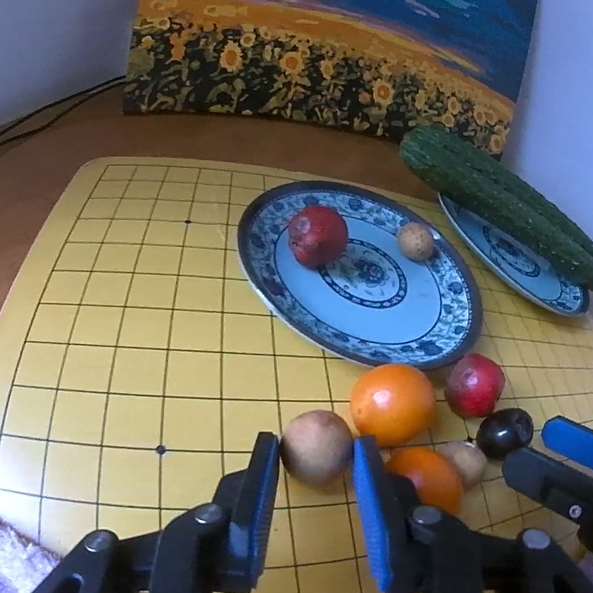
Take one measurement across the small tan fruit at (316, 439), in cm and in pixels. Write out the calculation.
Physical span ≈ 2.6 cm
Opposite edges: (316, 409), (316, 486)
Span in pixels = 486 - 409 = 77 px
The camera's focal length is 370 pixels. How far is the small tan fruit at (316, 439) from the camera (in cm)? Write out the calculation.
Distance from the camera = focal length × physical span / span in pixels = 370 × 2.6 / 77 = 12.5 cm
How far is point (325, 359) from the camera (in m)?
0.17
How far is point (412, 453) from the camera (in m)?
0.13
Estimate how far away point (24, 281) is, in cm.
14.3
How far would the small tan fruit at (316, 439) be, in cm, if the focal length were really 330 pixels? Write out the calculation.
Distance from the camera = focal length × physical span / span in pixels = 330 × 2.6 / 77 = 11.1 cm
